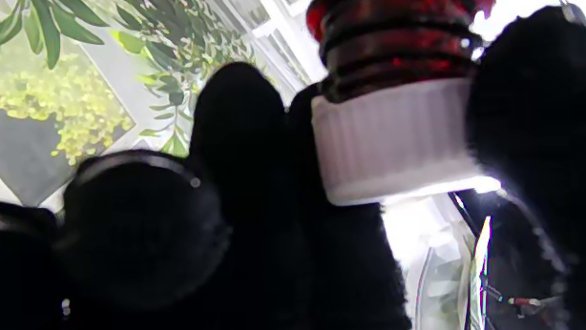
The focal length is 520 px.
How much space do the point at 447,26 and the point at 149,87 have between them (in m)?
0.63

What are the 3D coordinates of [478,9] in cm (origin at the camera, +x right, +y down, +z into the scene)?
(3.4, -3.0, 10.5)

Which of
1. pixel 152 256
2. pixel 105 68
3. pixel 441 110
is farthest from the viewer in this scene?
pixel 105 68

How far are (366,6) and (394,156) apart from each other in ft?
0.10

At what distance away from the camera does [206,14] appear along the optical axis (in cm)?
88.1

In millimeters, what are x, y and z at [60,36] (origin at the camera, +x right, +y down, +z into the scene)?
(-268, -149, 568)

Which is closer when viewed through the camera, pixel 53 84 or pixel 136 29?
pixel 53 84

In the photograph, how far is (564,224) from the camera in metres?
0.07

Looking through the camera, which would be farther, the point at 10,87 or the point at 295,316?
the point at 10,87

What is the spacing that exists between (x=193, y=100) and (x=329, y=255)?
69.1 centimetres

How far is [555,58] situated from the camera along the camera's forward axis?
0.07 meters

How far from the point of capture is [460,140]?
0.09 meters

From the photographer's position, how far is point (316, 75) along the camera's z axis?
1195 millimetres

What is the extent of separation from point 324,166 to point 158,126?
2.009ft

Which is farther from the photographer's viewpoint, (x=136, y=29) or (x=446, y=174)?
(x=136, y=29)

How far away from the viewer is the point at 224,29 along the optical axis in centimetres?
91.9

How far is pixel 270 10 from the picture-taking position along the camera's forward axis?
112.2cm

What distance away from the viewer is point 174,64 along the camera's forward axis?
2.449 feet

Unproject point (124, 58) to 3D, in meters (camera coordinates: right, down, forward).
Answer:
(-0.219, -0.139, 0.654)

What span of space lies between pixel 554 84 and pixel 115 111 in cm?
59.9

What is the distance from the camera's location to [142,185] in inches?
2.40

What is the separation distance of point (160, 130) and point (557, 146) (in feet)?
2.11

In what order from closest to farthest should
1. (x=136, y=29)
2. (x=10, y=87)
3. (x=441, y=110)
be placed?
(x=441, y=110), (x=10, y=87), (x=136, y=29)
